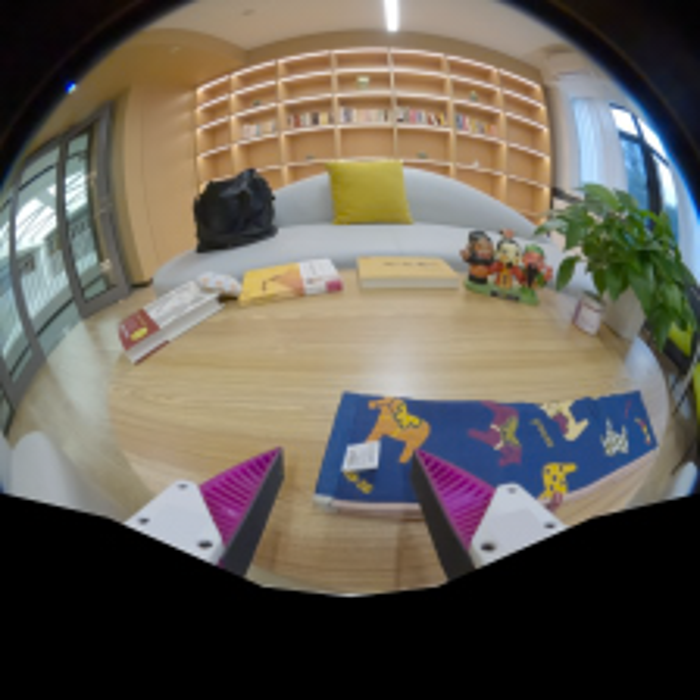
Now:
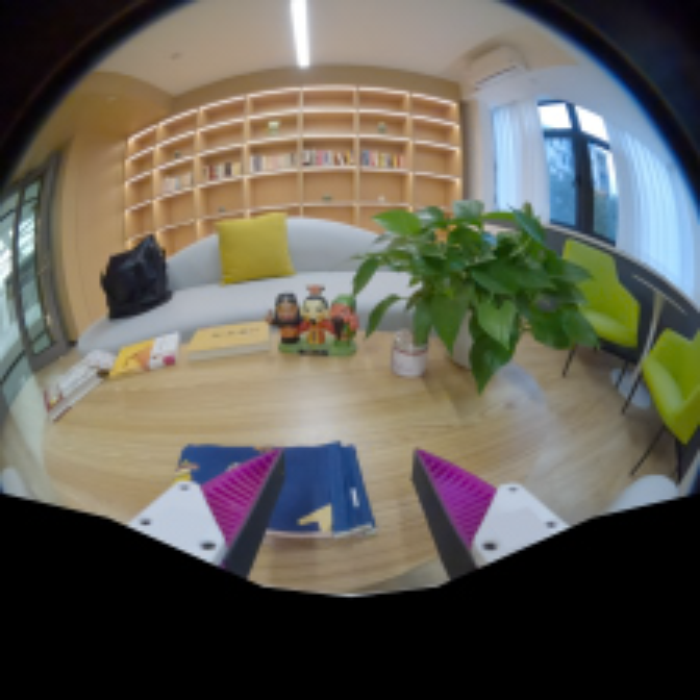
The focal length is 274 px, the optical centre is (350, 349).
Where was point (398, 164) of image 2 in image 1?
[490, 133]
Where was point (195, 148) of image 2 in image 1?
[278, 96]
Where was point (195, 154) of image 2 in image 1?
[279, 102]
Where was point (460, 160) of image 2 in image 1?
[548, 140]
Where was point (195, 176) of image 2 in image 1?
[279, 123]
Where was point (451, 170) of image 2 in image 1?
[539, 147]
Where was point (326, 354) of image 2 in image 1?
[517, 300]
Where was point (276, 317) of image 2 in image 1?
[472, 253]
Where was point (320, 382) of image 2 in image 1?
[529, 326]
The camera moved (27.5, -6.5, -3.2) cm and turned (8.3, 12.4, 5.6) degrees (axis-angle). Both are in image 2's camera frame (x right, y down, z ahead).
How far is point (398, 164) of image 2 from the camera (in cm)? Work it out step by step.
Match in image 1: (490, 133)
Lens distortion: too large to triangulate
Depth by eye ≈ 244.7 cm
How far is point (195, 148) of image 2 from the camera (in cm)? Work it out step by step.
Match in image 1: (278, 96)
Lens distortion: too large to triangulate
Depth by eye ≈ 185.4 cm
